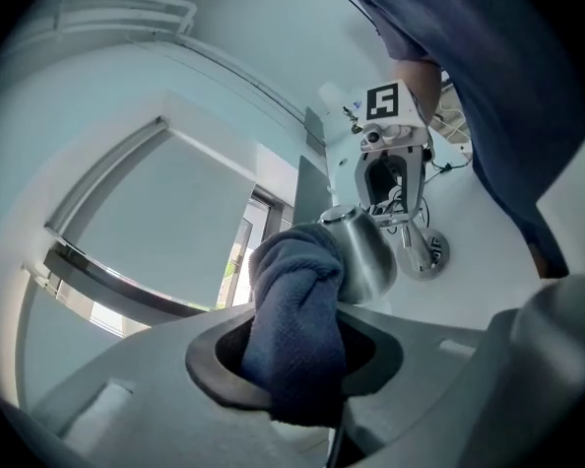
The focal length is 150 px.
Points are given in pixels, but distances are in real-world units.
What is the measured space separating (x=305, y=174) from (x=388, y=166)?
1.791ft

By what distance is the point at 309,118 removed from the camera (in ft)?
3.879

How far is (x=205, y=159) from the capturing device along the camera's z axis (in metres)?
0.668

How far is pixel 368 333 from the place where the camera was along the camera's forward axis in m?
0.061

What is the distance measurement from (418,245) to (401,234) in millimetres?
175

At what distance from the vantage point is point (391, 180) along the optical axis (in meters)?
0.220

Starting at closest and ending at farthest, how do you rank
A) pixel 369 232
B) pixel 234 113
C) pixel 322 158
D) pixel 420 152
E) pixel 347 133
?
pixel 369 232 < pixel 420 152 < pixel 234 113 < pixel 347 133 < pixel 322 158

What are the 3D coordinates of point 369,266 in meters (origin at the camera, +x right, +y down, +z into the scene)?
(0.057, 0.025, 0.102)

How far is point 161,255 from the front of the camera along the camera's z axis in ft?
1.351

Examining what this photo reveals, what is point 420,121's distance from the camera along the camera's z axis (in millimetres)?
120

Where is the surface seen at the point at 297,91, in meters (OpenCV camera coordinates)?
(0.048, -1.598, 1.267)

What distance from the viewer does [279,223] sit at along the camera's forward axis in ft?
3.141

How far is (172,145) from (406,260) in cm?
107.9

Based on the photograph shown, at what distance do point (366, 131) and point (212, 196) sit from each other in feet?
2.158

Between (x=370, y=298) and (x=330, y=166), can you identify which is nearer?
(x=370, y=298)

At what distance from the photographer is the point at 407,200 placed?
0.497ft

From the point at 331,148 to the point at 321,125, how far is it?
0.548 m

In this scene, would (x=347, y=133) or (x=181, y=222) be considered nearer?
(x=181, y=222)

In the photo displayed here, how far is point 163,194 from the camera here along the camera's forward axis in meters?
0.478

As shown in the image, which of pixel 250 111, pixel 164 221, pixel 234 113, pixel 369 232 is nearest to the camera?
pixel 369 232

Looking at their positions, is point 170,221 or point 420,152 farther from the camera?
point 170,221

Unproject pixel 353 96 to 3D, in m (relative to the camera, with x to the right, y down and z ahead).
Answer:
(0.671, -1.552, 1.222)

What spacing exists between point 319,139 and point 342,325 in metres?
1.326
